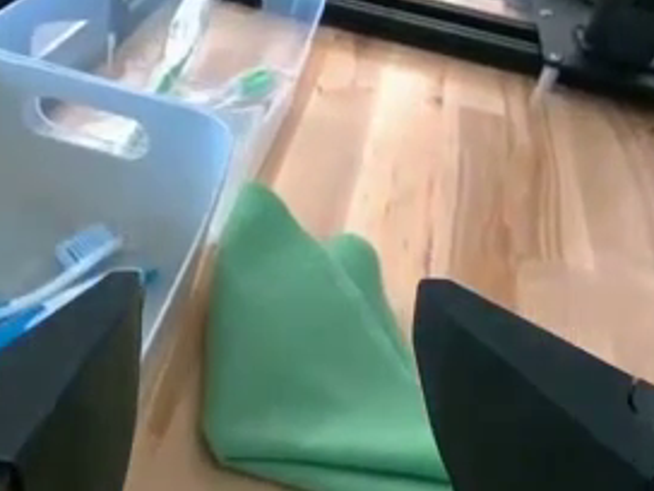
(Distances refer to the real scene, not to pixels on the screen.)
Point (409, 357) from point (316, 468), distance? ~8.0 centimeters
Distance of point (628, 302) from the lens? Somewhere near 42.4 centimeters.
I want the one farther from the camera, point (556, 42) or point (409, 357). Point (556, 42) is deeper.
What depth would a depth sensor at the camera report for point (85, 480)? 7.4 centimeters from the camera.
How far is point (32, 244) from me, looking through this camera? Approximately 34.1 centimeters.
